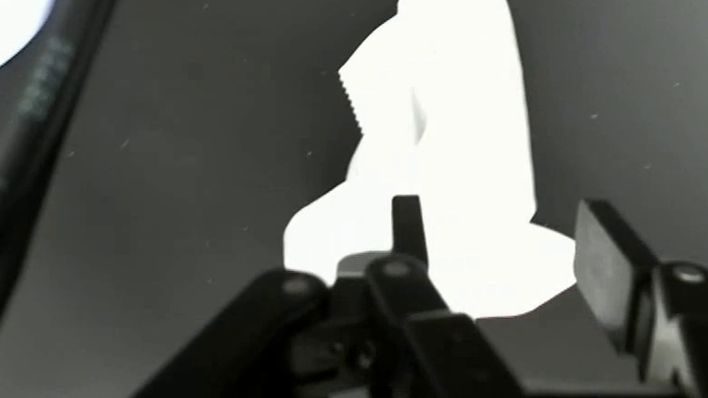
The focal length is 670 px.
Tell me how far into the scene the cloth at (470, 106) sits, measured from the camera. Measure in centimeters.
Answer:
29.3cm.
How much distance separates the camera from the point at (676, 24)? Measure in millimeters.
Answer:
277mm.
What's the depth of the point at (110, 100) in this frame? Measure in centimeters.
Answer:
32.6cm.
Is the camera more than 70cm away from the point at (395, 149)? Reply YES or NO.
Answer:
NO.
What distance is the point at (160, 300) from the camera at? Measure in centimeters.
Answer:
36.8cm.
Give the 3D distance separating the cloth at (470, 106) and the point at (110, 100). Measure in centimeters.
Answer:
17.1cm.
